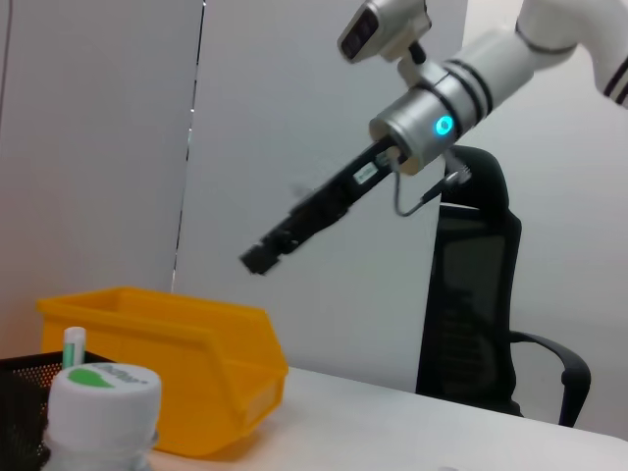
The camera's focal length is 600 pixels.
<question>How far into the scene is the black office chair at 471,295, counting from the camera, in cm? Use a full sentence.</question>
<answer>The black office chair at 471,295 is at a depth of 184.4cm.</answer>
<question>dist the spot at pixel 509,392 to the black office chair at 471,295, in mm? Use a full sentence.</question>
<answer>As the crow flies, the spot at pixel 509,392 to the black office chair at 471,295 is 302mm.</answer>
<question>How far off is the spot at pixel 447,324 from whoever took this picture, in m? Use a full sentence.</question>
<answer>Measured from the camera, the spot at pixel 447,324 is 1.847m away.</answer>
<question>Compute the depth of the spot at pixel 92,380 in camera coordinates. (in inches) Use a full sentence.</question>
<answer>The estimated depth of the spot at pixel 92,380 from the camera is 6.9in.</answer>
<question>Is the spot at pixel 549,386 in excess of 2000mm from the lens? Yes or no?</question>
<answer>yes</answer>
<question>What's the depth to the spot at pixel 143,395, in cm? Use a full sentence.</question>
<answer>Measured from the camera, the spot at pixel 143,395 is 17.4cm away.</answer>
